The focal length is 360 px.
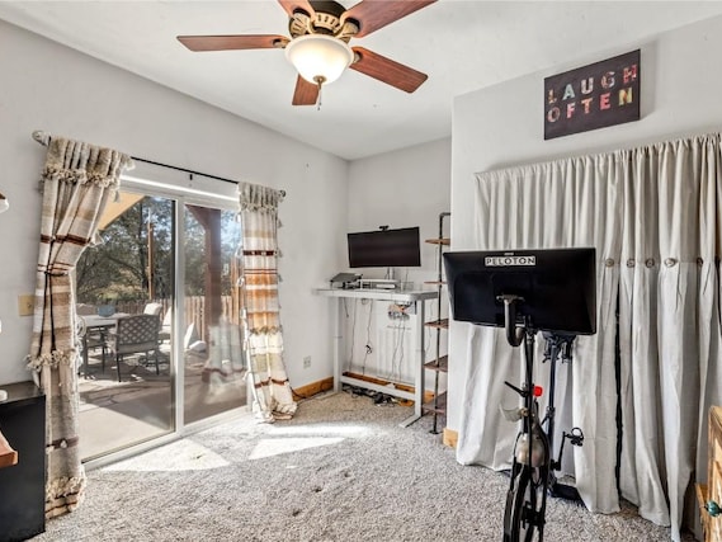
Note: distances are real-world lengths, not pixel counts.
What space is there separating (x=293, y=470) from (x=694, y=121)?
10.1ft

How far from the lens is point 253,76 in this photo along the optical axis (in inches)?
98.8

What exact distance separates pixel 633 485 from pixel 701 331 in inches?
36.0

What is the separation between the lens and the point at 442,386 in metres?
3.56

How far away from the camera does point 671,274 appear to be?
1844 mm

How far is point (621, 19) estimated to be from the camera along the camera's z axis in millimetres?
1880

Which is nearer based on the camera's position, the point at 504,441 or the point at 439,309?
the point at 504,441

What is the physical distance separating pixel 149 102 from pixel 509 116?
2.53 meters

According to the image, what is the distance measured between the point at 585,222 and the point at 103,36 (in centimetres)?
298

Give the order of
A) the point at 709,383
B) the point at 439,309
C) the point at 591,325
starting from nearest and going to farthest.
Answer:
1. the point at 591,325
2. the point at 709,383
3. the point at 439,309

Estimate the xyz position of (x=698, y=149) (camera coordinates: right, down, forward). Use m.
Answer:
(1.69, -0.61, 1.81)

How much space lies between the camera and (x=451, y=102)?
9.28 feet

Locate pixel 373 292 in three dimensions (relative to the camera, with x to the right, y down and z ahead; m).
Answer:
(0.12, 0.21, 3.50)

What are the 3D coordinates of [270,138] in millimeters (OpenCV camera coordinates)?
(-856, -1255, 3462)

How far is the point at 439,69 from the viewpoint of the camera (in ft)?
7.80

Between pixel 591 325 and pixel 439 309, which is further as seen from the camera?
pixel 439 309

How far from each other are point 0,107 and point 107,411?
6.59ft

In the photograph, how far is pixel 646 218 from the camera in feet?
6.44

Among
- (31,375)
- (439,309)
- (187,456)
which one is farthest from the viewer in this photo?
(439,309)

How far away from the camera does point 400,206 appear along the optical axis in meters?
3.90

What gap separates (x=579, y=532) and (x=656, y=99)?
233 cm

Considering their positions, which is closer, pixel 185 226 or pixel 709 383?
pixel 709 383

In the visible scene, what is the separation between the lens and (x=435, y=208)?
3660 mm
